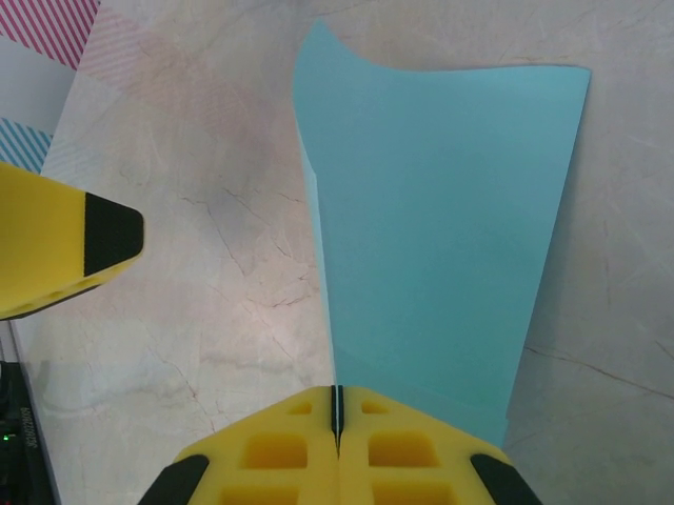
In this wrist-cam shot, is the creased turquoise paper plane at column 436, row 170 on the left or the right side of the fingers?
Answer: Right.
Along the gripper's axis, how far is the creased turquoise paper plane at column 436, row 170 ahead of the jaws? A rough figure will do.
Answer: 7 cm.
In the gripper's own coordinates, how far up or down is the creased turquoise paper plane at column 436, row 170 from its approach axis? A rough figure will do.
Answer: Up by 4 cm.
